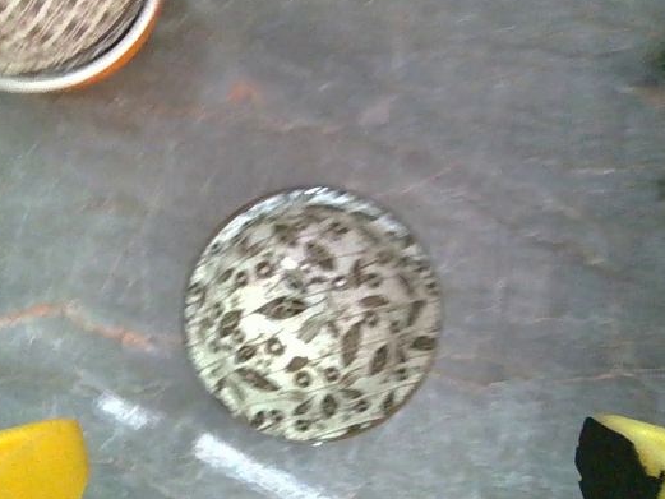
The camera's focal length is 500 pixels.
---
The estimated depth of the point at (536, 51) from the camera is 11.5 inches.
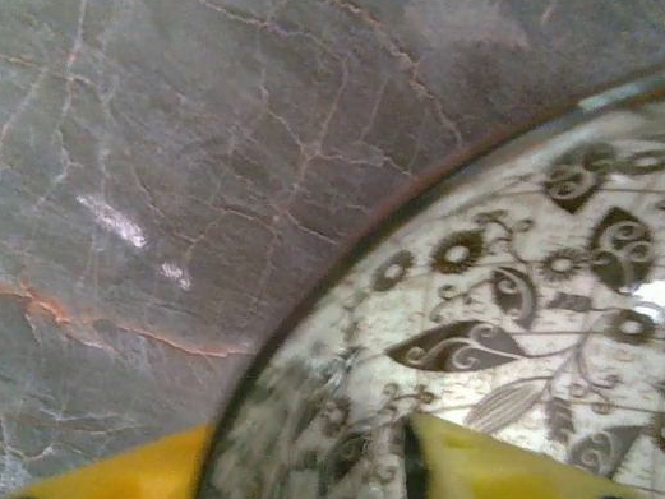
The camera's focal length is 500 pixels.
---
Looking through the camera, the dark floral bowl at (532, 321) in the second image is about 4.0 inches away.
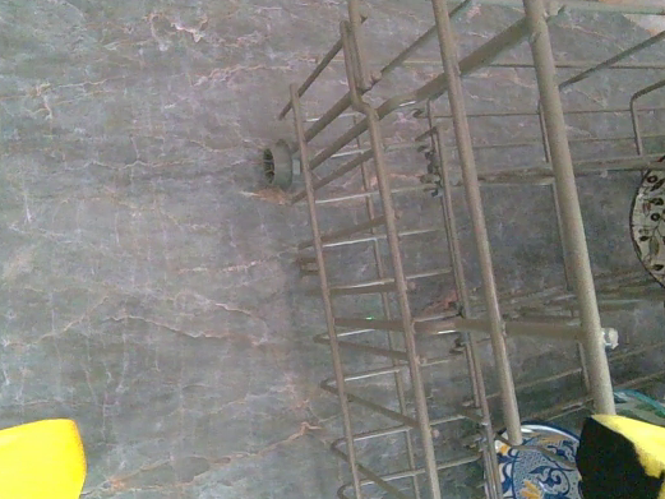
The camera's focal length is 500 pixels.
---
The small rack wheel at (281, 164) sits 12.7 inches from the camera.
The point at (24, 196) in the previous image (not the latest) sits 3.8 inches from the camera.
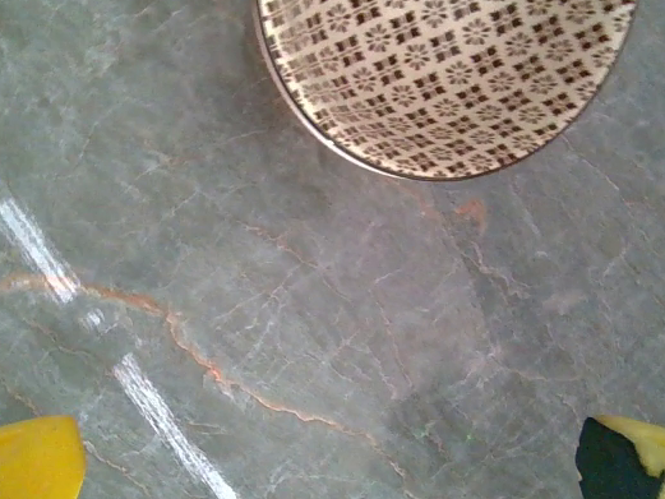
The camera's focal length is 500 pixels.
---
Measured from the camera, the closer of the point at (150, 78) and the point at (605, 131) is the point at (150, 78).
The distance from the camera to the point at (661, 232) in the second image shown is 3.6 inches.
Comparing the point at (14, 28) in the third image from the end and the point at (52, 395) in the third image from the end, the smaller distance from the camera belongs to the point at (14, 28) in the third image from the end.
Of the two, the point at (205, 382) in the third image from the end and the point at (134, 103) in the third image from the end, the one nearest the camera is the point at (134, 103) in the third image from the end.
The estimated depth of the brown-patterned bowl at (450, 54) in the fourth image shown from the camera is 7.8 inches.
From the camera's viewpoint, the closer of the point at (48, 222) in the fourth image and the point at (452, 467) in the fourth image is the point at (48, 222) in the fourth image.
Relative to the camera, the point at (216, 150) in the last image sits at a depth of 8.5 inches.
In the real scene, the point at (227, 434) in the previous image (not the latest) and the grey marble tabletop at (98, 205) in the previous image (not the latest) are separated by 6.6 inches, point to point.
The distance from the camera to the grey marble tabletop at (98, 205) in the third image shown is 12.3 inches.
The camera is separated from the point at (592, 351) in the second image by 4.0 inches.
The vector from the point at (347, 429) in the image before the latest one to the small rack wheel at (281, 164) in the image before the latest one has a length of 7.0 inches.
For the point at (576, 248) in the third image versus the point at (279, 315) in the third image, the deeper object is the point at (279, 315) in the third image.
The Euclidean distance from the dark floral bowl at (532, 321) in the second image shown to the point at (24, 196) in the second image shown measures 4.1 inches.
